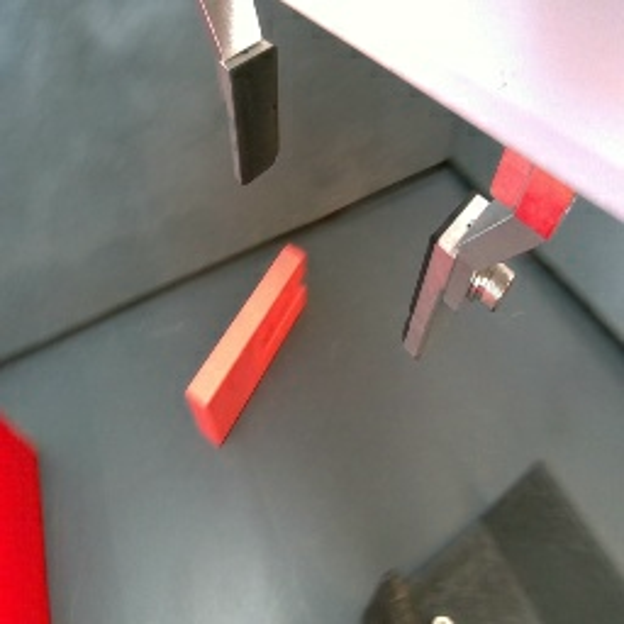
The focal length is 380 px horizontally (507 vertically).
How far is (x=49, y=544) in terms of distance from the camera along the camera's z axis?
8.31 inches

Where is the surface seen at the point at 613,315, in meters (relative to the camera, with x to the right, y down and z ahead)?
(0.215, 0.001, 0.264)

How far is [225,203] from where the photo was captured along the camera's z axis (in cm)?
29.9

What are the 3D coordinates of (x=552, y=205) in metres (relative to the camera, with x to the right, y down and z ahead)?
(0.056, -0.018, 0.085)

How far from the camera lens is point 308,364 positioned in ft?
0.868

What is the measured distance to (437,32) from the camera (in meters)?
0.072

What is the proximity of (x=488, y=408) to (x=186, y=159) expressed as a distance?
251mm

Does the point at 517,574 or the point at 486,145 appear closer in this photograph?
the point at 517,574

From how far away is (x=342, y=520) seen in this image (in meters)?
0.215

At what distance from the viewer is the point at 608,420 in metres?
0.242

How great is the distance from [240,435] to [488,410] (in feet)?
0.526

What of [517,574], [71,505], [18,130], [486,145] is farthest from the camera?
[486,145]

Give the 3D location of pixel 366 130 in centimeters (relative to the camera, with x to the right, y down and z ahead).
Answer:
(5.4, -12.0, 32.9)

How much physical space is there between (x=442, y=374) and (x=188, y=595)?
18.4cm

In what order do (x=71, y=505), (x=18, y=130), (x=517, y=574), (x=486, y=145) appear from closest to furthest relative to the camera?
(x=517, y=574) → (x=71, y=505) → (x=18, y=130) → (x=486, y=145)

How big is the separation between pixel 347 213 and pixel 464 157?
119 millimetres

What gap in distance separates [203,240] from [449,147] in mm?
238

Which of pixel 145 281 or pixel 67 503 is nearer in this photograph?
pixel 67 503

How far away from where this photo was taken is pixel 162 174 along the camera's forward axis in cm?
28.2

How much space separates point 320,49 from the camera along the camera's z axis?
1.015 feet

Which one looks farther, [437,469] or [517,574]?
[437,469]

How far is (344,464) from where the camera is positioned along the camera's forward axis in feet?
0.758

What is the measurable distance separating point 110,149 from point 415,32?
25.7 centimetres
